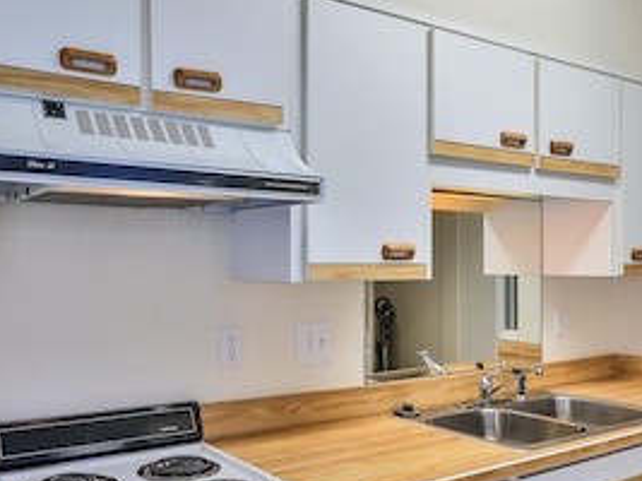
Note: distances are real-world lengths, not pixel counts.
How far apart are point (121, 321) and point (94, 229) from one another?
0.24 metres

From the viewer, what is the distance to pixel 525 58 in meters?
2.42

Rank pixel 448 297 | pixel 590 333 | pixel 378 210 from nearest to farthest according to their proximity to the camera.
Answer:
1. pixel 378 210
2. pixel 448 297
3. pixel 590 333

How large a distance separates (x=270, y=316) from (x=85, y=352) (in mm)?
551

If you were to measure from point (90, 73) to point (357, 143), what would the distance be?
28.7 inches

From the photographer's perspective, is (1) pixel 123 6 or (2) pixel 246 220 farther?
(2) pixel 246 220

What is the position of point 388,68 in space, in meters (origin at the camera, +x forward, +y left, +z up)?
(2.07, -0.19, 0.48)

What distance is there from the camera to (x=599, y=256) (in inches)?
106

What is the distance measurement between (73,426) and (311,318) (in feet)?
2.53

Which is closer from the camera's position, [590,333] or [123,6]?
[123,6]

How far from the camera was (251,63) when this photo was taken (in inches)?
71.4

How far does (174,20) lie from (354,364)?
1.18m

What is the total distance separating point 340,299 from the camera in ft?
7.56

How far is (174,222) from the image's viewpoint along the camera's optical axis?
1989mm

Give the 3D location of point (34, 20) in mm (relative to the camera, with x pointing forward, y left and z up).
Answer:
(1530, 590, 452)

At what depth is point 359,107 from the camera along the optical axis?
2002 mm

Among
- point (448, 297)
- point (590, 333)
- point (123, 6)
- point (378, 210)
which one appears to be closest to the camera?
point (123, 6)

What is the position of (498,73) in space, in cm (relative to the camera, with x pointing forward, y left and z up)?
(234, -56, 53)

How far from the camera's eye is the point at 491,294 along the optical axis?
283 cm

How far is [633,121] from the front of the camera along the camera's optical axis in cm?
281

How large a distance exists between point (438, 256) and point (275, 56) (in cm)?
107

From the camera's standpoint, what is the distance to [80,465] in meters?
1.74

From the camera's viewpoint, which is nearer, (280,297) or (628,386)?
(280,297)
